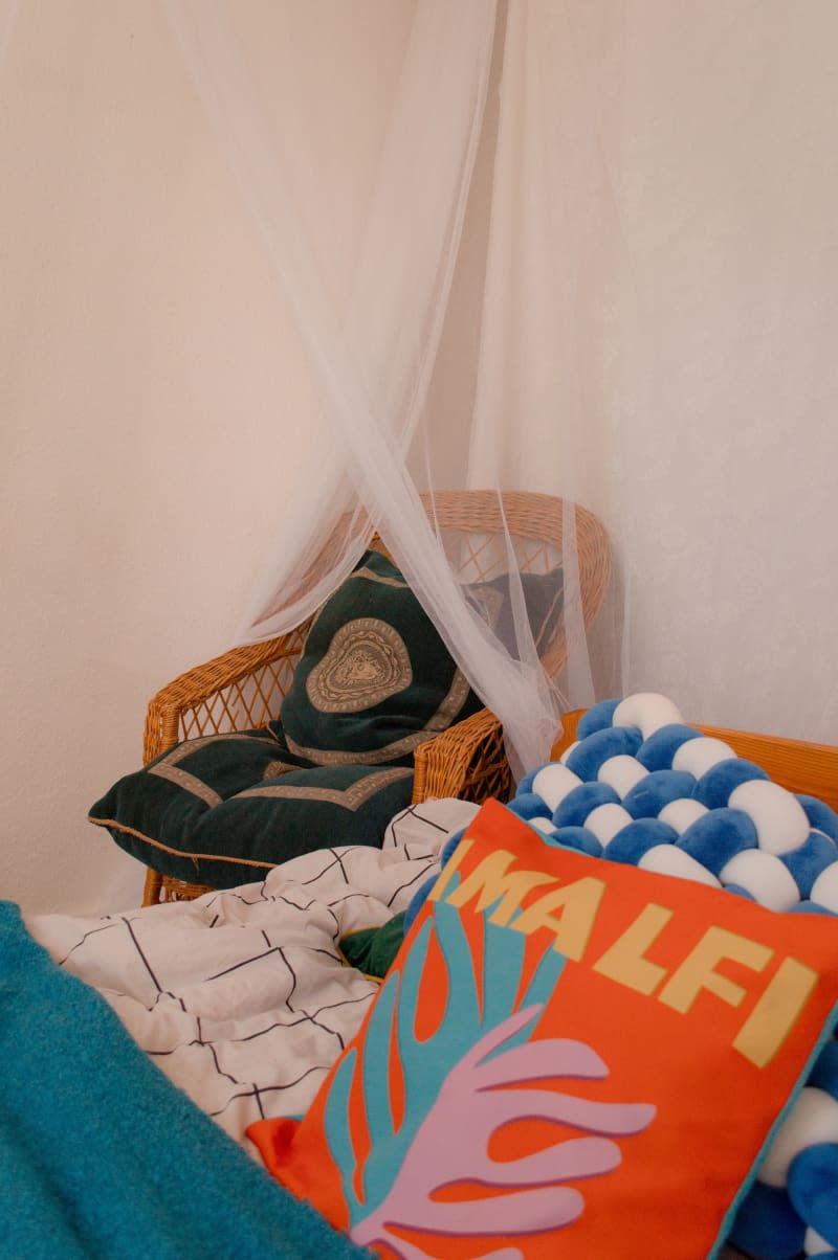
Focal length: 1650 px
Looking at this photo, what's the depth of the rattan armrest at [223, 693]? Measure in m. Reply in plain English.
The camera is separated from the rattan armrest at [223, 693] by 2.936 metres.
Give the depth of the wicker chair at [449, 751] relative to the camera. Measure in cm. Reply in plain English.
The wicker chair at [449, 751] sits 220.4 centimetres from the camera.
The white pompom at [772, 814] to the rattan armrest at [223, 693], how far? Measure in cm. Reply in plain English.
The distance separating the white pompom at [772, 814] and the rattan armrest at [223, 693] is roughly 159.5 centimetres.
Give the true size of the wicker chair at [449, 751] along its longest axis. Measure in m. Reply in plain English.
The maximum extent of the wicker chair at [449, 751] is roughly 0.786 metres.
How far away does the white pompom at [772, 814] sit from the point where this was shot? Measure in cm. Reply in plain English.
The camera is separated from the white pompom at [772, 814] by 148.8 centimetres.
